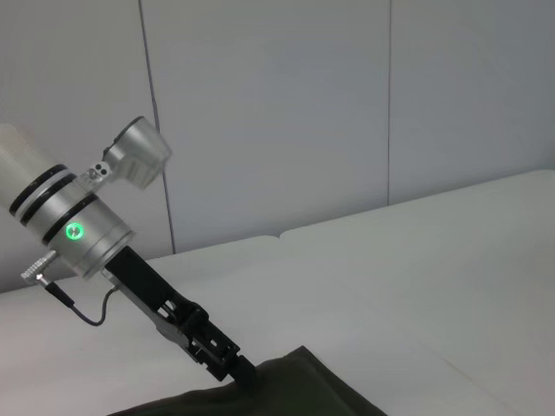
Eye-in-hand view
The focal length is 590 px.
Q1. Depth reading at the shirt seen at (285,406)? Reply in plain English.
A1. I'd say 50.9 cm.

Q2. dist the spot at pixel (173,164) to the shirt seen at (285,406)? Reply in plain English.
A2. Roughly 43.0 cm.

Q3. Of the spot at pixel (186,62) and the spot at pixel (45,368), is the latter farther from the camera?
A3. no

